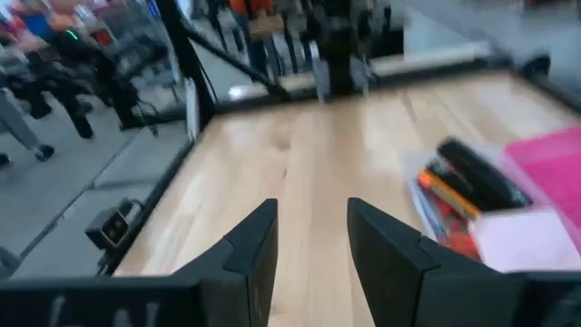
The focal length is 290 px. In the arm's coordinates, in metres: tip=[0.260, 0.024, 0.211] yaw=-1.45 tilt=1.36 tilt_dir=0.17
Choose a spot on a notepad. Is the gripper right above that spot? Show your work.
Notepad: at (521, 236)
Spot straight below the gripper: below the picture
Error right in the picture ≈ 0.187 m
Error up in the picture ≈ 0.123 m
Picture right, in the arm's axes = (cos(yaw), sin(yaw)) = (cos(-1.45), sin(-1.45)) = (0.121, -0.993)
Picture up, in the arm's axes = (-sin(yaw), cos(yaw)) = (0.993, 0.121)
Move = error right · picture right + error up · picture up = 0.187 · (0.121, -0.993) + 0.123 · (0.993, 0.121) = (0.145, -0.171) m
Goal = tip + move = (0.260, 0.024) + (0.145, -0.171) = (0.405, -0.147) m
Length of the move = √(0.145² + (-0.171)²) = 0.224 m
Lined up (within 0.02 m)? 0.224 ≥ 0.02, so no
